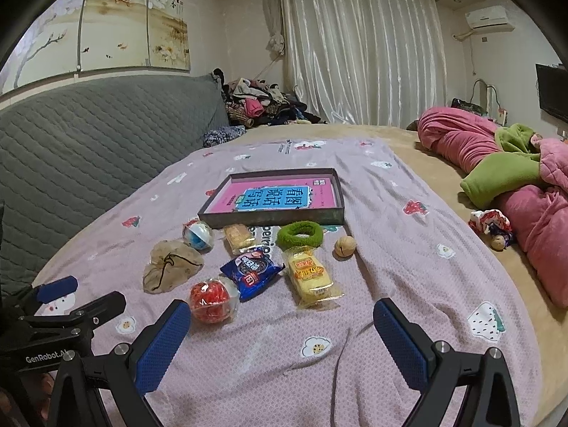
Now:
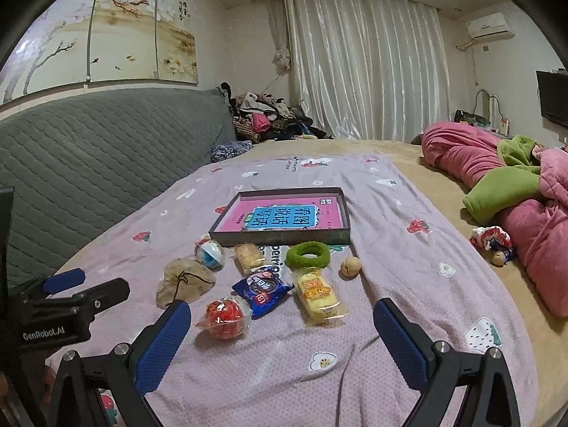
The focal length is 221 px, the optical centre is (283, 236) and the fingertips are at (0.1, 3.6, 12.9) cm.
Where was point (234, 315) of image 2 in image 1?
[219, 296]
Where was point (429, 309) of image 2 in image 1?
[430, 291]
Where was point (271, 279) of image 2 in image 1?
[260, 259]
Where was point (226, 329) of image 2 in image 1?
[210, 312]
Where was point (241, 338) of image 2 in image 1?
[228, 322]
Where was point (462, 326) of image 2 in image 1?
[465, 310]
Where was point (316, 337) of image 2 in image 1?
[309, 320]
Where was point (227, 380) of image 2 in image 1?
[213, 367]
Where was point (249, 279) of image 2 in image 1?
[238, 260]
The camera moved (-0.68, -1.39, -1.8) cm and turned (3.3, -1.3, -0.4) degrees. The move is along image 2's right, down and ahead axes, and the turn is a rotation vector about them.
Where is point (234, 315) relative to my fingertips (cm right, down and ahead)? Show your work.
Same point in image 1: (219, 296)
Lens distortion: small
With the camera's turn undone = (219, 296) rotated by (-3.3, 1.3, 0.4) degrees = (223, 309)
Disparity in x = 223 − 234 = -11 px
Pixels from centre = 223 − 283 = -60 px
Depth = (focal length × move right − pixels from centre × move ahead) / disparity = (221 × (-0.68) − (-60) × (-1.8)) / (-11) = (-150.28 − 108) / (-11) = -258.28 / (-11) = 23.5 cm
Right of the camera ≈ -5.6 cm
Down from the camera ≈ 8.9 cm
Offset = (right, down, depth) − fingertips = (-5.6, 8.9, 23.5) − (0.1, 3.6, 12.9) = (-5.7, 5.3, 10.6) cm
Between the fingers? no
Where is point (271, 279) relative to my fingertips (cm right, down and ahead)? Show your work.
Same point in image 1: (260, 259)
Lens distortion: small
With the camera's turn undone = (260, 259) rotated by (-3.3, 1.3, 0.4) degrees = (265, 272)
Disparity in y = 272 − 279 = -7 px, too small to triangulate
Estimated depth ≈ 31.9 cm
Right of the camera = (x − centre x) × depth / focal length = (271 − 283) × 31.9 / 221 = -1.7 cm
Down from the camera = (y − centre y) × depth / focal length = (279 − 236) × 31.9 / 221 = 6.2 cm
Offset = (right, down, depth) − fingertips = (-1.7, 6.2, 31.9) − (0.1, 3.6, 12.9) = (-1.8, 2.6, 19.0) cm
Between the fingers? no
